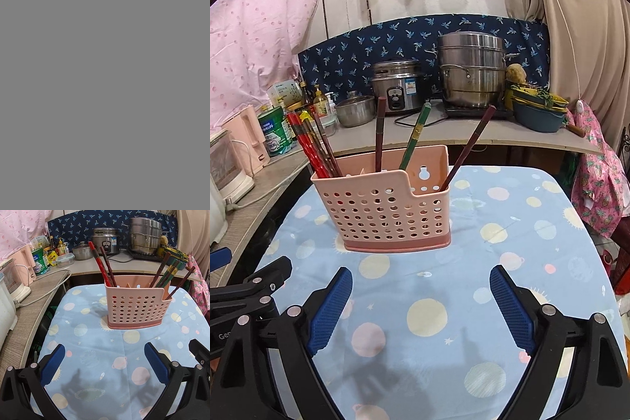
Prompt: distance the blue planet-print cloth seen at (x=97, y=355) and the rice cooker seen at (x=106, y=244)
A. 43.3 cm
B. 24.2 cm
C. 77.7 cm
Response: C

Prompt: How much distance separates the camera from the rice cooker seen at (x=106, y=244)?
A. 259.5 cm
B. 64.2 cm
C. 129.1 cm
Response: B

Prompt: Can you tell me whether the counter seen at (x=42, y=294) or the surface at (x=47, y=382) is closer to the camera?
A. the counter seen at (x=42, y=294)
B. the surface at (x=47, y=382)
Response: B

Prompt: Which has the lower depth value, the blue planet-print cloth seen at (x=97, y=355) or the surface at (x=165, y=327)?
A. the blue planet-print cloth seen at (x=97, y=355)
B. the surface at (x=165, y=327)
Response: A

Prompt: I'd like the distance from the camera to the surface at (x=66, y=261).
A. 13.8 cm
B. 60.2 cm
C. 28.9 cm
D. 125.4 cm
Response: B

